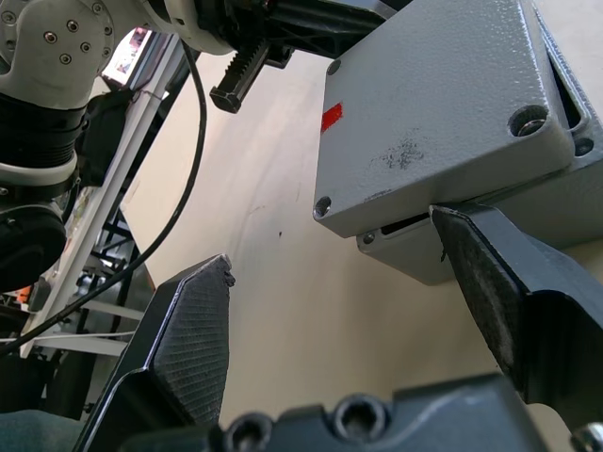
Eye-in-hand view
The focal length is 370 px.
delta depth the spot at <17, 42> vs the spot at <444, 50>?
5.1 centimetres
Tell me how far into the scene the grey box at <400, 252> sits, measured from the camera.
11.8 centimetres
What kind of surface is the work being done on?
The work is being done on a plain, pale beige tabletop.
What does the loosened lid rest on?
The lid rests on top of the metal box it belongs to.
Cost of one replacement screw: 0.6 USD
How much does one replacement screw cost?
One replacement screw costs 0.6 USD.
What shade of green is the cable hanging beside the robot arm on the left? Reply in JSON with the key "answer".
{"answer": "The cable isn't green; it is black."}
